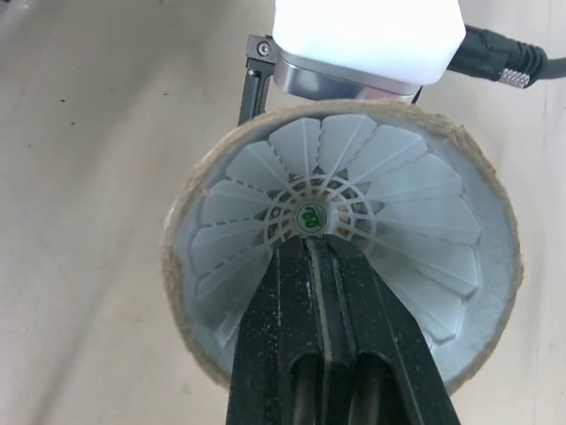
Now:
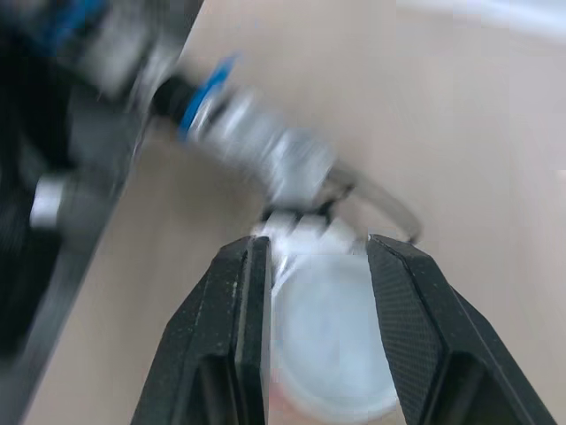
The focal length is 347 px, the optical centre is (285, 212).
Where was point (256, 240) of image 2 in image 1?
on the gripper
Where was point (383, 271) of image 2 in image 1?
on the gripper
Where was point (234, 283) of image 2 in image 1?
on the gripper
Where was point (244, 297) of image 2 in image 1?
on the gripper
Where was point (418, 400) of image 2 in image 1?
on the gripper
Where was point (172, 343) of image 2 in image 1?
on the gripper
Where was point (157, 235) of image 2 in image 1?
[67, 78]
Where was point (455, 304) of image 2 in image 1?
on the gripper
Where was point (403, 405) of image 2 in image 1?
on the gripper
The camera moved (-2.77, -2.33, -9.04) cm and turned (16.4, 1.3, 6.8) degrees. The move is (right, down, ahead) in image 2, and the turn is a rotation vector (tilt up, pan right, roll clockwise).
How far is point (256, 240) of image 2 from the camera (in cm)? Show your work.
Match in image 1: it moves with the camera, so can't triangulate
Depth ≈ 8.7 cm
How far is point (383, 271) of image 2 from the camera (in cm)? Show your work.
Match in image 1: it moves with the camera, so can't triangulate
Depth ≈ 8.5 cm
